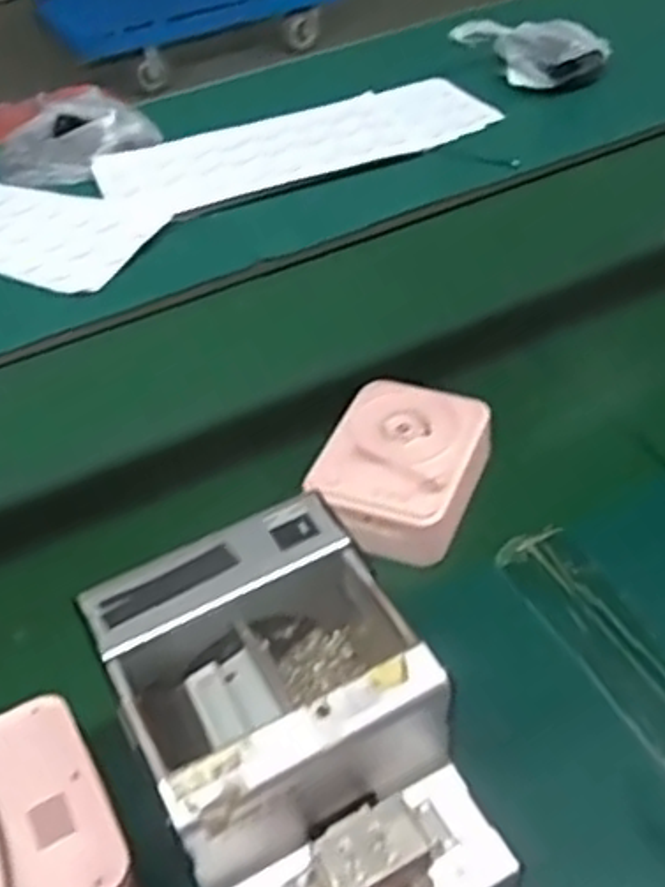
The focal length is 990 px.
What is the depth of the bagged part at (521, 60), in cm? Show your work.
Endpoints: (453, 42), (608, 42)
Physical span ≈ 19.1 cm
Span in pixels = 608 - 453 = 155 px
Distance from the camera = focal length * physical span / span in pixels = 990 * 19.1 / 155 = 122.0 cm
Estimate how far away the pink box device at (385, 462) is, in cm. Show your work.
Endpoints: (443, 390), (369, 556)
Physical span ≈ 12.4 cm
Span in pixels = sqrt((443 - 369)^2 + (556 - 390)^2) = 182 px
Distance from the camera = focal length * physical span / span in pixels = 990 * 12.4 / 182 = 67.5 cm
